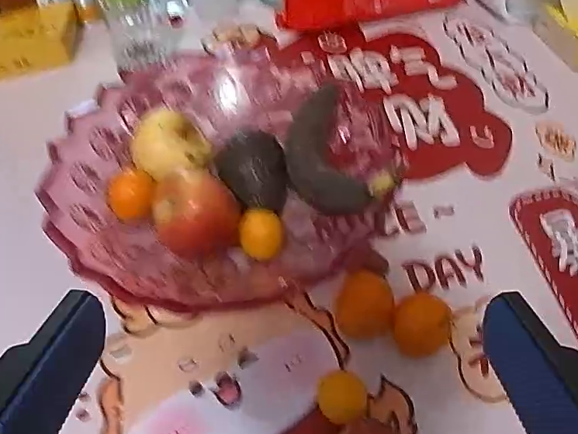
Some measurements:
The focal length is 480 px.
1. If a text caption were centered exactly between the small orange near x=422, y=318 and the avocado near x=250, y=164, on which side of the caption would the avocado be: left or right?
left
2. Plotting raw top-origin pixel (x, y) centers on a standard y-up chart, which point sits nearer the chart's top, the avocado or the small orange near x=422, y=318?
the small orange
3. If the image were flipped vertically, which would be further left, the small orange near x=422, y=318 or the apple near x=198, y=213?
the apple
4. Starting a slow downward pan at the top of the picture, which would a viewer see before the other: the avocado or the small orange near x=422, y=318?
the avocado
